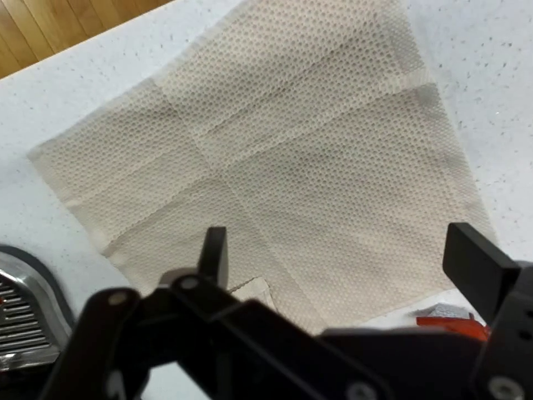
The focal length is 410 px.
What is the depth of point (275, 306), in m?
0.442
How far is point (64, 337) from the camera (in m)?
0.442
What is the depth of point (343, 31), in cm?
30.7
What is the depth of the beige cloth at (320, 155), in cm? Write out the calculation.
True size ≈ 34.6 cm
Opposite edges: (101, 251), (440, 104)
Size in the image = sqrt((440 - 101)^2 + (251 - 104)^2) = 369 px
Depth = focal length * true size / size in the image = 410 * 34.6 / 369 = 38.4 cm
